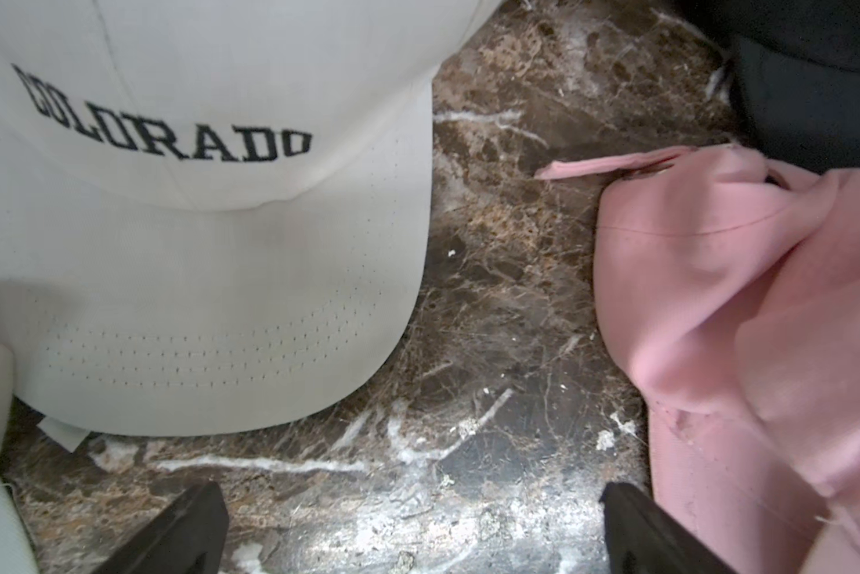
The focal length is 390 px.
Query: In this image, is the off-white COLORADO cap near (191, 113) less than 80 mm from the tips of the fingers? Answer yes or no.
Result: no
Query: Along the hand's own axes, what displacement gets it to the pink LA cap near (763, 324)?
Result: right by 111 mm / up by 21 mm / forward by 41 mm
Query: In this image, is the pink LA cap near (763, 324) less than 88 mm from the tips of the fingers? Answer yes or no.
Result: no
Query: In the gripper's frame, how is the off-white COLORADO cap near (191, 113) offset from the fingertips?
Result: left by 52 mm / up by 79 mm / forward by 37 mm
